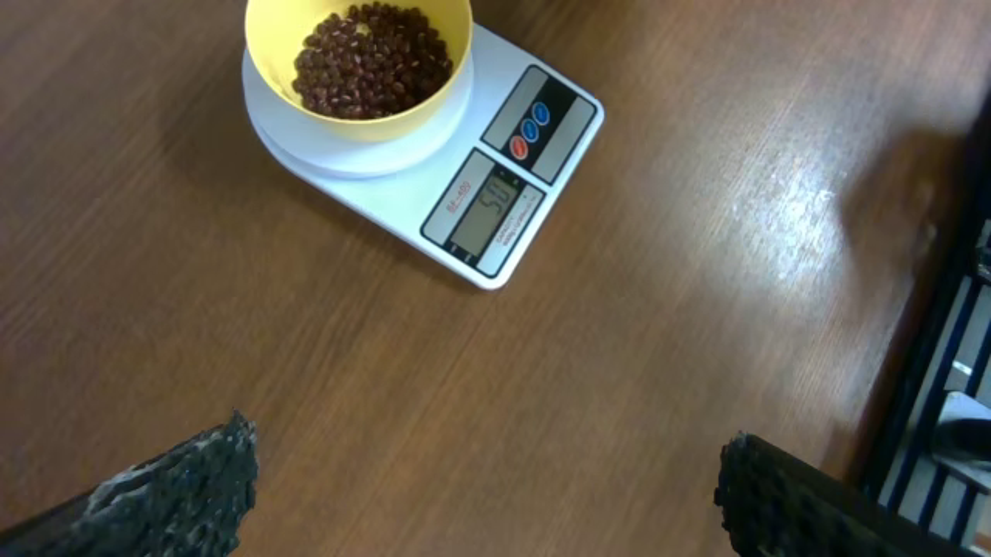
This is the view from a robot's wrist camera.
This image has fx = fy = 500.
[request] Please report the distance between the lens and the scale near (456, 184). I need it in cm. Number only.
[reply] 32
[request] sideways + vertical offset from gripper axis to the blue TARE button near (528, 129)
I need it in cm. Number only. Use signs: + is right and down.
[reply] [2, -2]
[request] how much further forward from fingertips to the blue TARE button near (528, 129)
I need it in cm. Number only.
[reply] 27
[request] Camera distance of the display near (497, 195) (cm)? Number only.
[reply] 32
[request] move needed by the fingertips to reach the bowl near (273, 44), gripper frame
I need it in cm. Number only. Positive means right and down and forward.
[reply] [-12, -7, 24]
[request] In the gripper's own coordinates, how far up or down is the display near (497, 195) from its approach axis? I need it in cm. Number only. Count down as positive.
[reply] 2
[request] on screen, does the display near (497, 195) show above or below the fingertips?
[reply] above
